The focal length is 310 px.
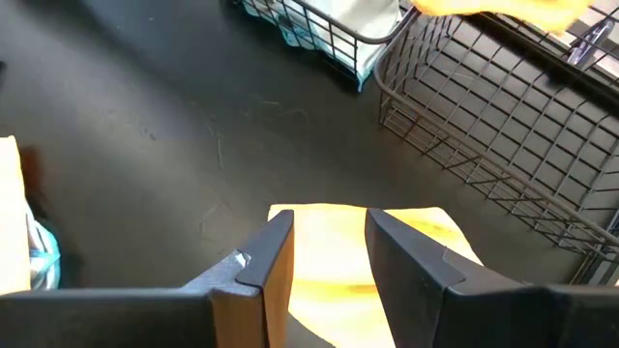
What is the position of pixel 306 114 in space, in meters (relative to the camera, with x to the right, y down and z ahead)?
(-0.002, -0.070, 0.382)

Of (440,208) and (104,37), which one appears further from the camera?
(104,37)

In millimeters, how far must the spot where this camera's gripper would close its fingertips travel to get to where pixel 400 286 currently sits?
34

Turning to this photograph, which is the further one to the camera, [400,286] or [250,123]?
[250,123]

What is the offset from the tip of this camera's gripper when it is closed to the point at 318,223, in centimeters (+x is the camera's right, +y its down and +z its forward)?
(0.1, 3.5, 21.9)

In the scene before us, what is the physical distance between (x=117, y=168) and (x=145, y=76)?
12.3cm

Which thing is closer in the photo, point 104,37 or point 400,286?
point 400,286

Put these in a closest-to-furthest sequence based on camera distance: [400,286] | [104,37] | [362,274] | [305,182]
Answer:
[400,286] < [362,274] < [305,182] < [104,37]

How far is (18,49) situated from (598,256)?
73.7 centimetres

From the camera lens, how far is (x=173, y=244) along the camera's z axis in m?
0.348

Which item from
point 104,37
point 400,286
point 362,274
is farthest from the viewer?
point 104,37

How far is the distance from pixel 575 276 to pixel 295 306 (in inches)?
11.58

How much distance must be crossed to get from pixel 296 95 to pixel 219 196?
153mm

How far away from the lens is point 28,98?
0.401 metres

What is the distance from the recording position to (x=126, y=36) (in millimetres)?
419

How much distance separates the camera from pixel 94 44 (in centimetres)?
41.8

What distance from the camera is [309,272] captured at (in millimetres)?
315

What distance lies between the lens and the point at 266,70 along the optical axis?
1.309 feet

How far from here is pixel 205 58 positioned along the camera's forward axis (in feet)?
1.333

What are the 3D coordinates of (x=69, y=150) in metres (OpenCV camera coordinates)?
(-0.291, -0.027, 0.381)

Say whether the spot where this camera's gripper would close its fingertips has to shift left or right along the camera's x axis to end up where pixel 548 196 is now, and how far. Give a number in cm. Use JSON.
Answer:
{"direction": "right", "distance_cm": 16.5}

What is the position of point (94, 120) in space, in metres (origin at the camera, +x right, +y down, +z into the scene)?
(-0.266, -0.065, 0.390)

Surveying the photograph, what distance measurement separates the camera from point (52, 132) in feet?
1.272

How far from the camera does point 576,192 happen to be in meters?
0.348

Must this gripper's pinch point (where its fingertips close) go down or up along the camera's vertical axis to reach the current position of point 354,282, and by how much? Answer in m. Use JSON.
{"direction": "down", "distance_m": 0.090}

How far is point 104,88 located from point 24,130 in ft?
0.357

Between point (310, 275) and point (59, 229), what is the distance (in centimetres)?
29.3
